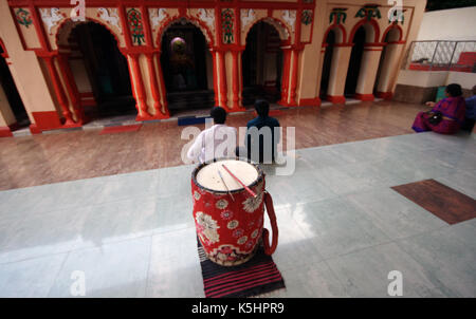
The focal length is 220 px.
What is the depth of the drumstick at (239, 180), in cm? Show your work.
Opposite edges: (222, 164), (255, 196)
Actual size ≈ 33.1 cm
Size in pixels = √((255 − 222)² + (196 − 164)²) = 46 px
Distance = focal length × actual size / size in pixels = 220 × 33.1 / 46 = 158.3 cm
